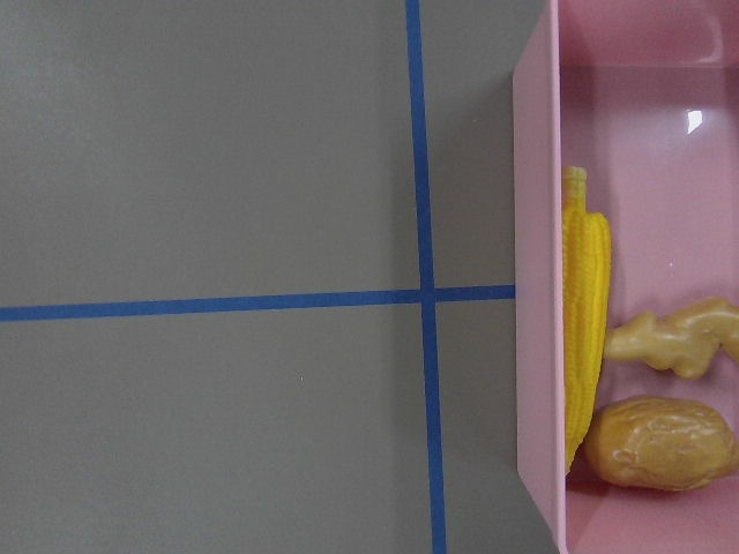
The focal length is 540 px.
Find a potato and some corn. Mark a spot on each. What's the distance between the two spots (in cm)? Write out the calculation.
Potato: at (644, 441), depth ≈ 34.0 cm
Corn: at (586, 231), depth ≈ 33.7 cm
Offset across the image ≈ 13.8 cm
Depth offset = 34.0 - 33.7 = 0.3 cm
Distance = sqrt(offset across the image^2 + depth offset^2) = sqrt(13.8^2 + 0.3^2) = 13.8 cm
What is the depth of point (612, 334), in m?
0.369
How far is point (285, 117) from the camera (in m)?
0.383
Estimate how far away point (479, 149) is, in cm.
38.7
